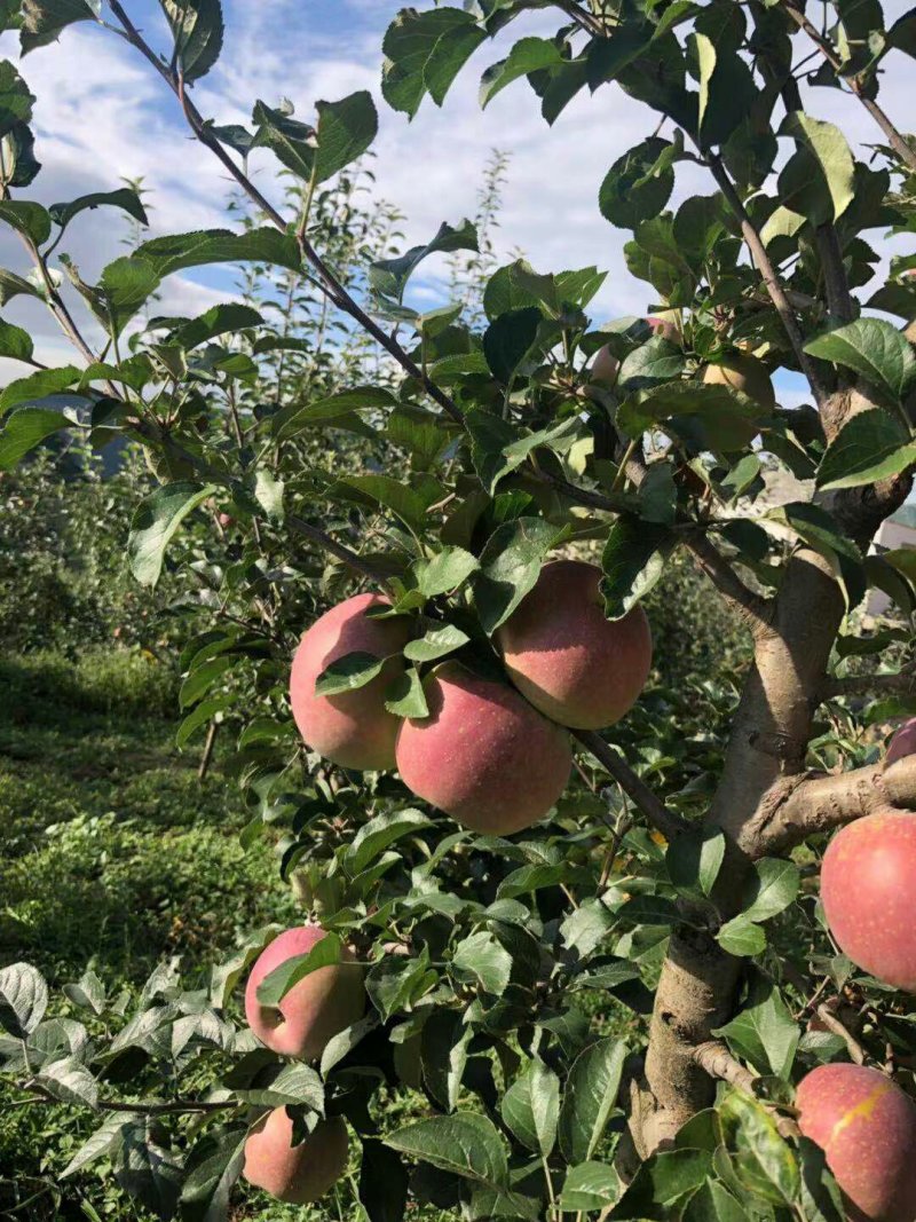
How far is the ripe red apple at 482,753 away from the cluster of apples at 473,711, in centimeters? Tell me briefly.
Straight line: 2.1 cm.
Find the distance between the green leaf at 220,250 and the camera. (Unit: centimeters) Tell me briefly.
Approximately 64.1 cm.
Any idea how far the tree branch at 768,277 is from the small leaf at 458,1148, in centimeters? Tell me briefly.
That's roughly 44.7 cm.
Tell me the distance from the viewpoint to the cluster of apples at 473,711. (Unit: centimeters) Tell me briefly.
The depth is 69.8 cm.
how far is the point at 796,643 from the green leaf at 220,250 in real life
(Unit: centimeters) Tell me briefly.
Straight line: 33.6 cm.
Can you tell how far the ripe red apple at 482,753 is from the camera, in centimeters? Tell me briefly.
Estimated at 69.3 cm.
